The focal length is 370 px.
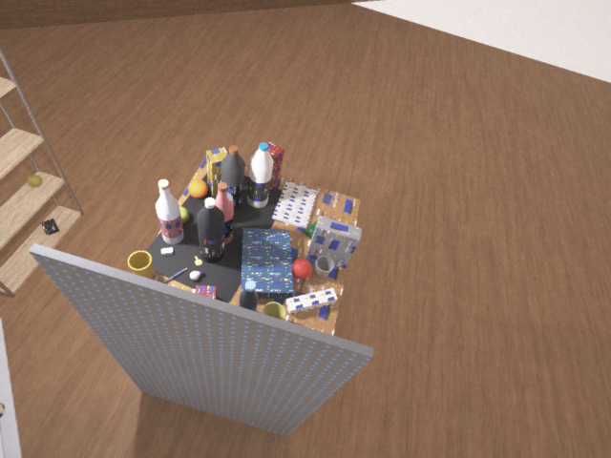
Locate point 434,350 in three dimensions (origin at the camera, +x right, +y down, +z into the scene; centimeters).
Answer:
(78.7, 74.1, 226.1)

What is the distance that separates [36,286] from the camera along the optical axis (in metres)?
2.062

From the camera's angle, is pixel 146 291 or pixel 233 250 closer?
pixel 146 291

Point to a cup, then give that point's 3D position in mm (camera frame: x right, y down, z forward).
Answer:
[140, 262], at (-570, 117, 1287)

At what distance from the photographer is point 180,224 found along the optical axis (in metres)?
1.351

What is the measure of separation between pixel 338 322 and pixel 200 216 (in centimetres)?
133.6

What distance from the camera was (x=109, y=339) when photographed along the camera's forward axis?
1.194 meters

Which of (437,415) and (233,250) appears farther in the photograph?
(437,415)

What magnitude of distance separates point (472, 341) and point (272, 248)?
5.347ft

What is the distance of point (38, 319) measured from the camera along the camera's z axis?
196.7 centimetres

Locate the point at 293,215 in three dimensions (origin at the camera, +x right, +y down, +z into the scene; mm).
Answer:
(-50, -58, 1570)

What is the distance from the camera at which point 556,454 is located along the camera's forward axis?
2035 millimetres

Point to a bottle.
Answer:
[234, 176]

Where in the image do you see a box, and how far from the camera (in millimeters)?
(267,262), 1368 millimeters

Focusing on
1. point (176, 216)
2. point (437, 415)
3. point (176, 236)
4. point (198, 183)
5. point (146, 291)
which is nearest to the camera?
point (146, 291)

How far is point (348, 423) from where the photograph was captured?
1.942 metres

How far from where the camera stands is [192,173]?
2730 mm

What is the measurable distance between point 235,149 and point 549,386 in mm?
2328

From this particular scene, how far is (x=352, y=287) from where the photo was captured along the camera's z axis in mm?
2413

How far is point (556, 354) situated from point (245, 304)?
88.72 inches
